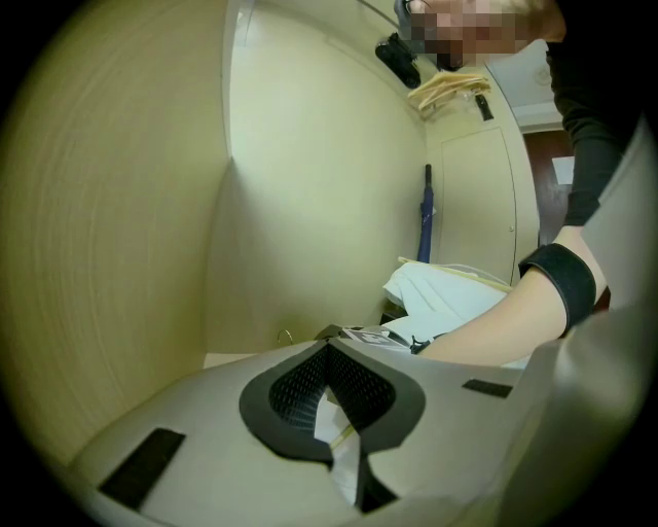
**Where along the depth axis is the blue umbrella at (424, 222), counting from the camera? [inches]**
The camera sees the blue umbrella at (424, 222) at a depth of 27.6 in.

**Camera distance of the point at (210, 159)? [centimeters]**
Along the camera's viewing axis, the point at (210, 159) is 21.5 cm out.

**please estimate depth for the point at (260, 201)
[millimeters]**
The camera sees the point at (260, 201) at a depth of 382 mm.

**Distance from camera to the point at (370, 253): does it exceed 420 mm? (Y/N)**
Y

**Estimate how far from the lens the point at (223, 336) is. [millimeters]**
The z-distance from the camera to the point at (223, 336) is 369 mm.

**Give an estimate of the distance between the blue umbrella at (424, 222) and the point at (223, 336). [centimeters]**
Taking depth into account, the blue umbrella at (424, 222) and the point at (223, 336) are 94.4 cm apart.

